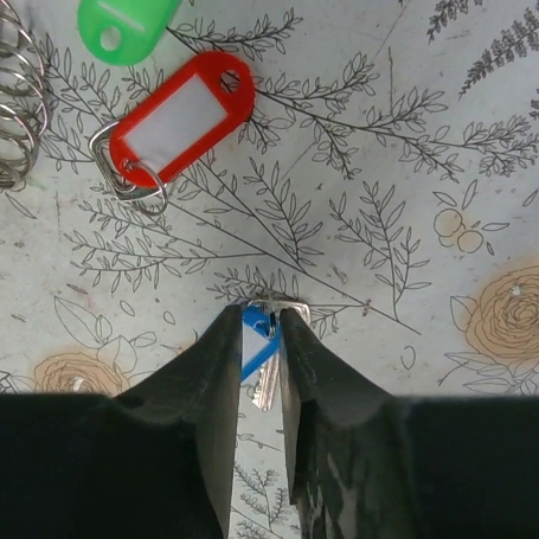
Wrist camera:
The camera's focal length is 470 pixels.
Q1. Looking at a transparency of this image from the side where it reads correctly, is the bright green tag at (x=124, y=18) to the right or left?
A1. left

Q2. In OpenGL-style texture coordinates with v = 0 at the bottom of the image, which has the greater v, the red tag at (x=193, y=111) or the bright green tag at (x=124, y=18)?
A2. the bright green tag

Q3. Which side should I shove the bright green tag at (x=124, y=18) from, left or right, so it slides out of the frame across the more distant side edge?
A3. left

Q4. Scrolling through this picture from its lower end, which of the red tag at (x=193, y=111) or the bright green tag at (x=124, y=18) do you come across first?
A4. the red tag

